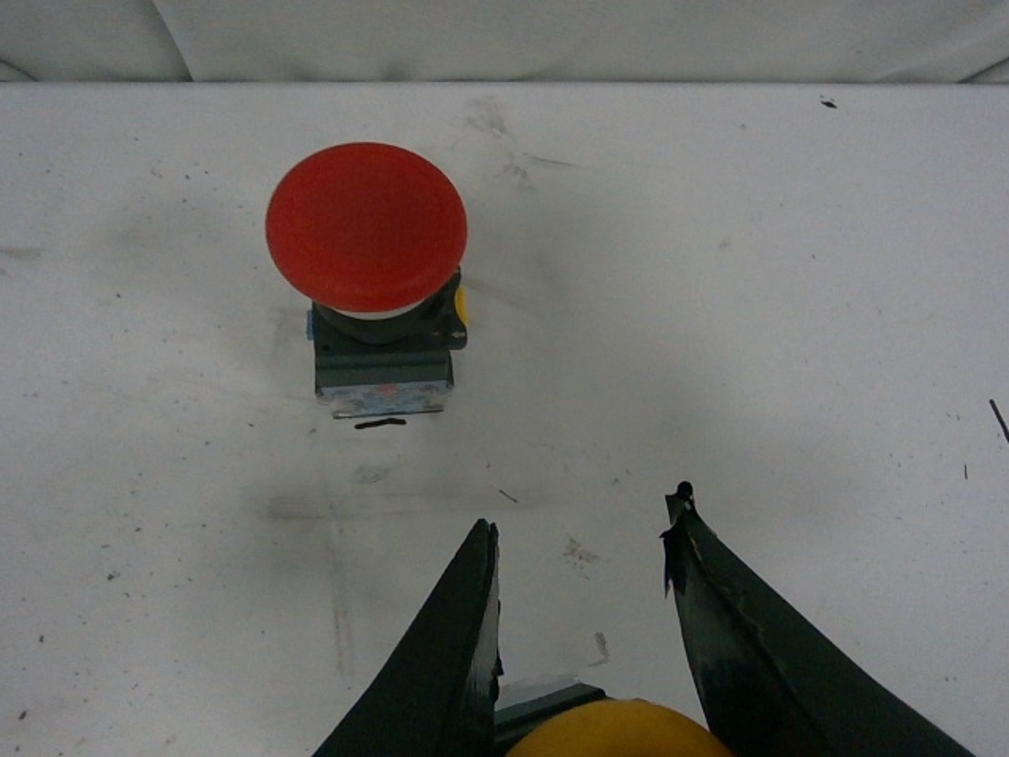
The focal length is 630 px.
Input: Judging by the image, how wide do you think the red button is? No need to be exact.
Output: 4 centimeters
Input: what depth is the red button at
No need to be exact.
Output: 12 centimeters
